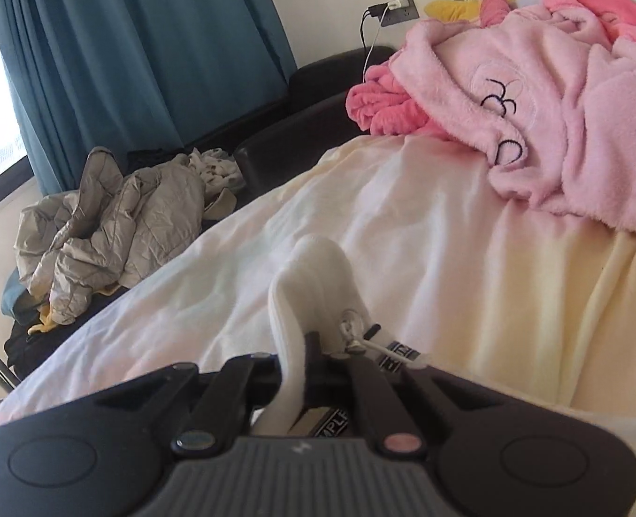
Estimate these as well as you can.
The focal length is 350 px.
The distance between the lens and the grey jacket located at (120, 217) is 78.1 cm.
The distance between the lens and the surface at (14, 305) is 78.7 cm.
The distance between the lens and the surface at (113, 2) is 90.0 cm.
The distance between the lens and the pink robe located at (580, 109) is 21.7 cm.
The distance between the lens and the surface at (371, 250) is 26.4 cm.
The distance between the lens and the surface at (418, 203) is 29.6 cm.
Of the surface at (496, 323) and the surface at (369, 288), nearest the camera position is the surface at (496, 323).
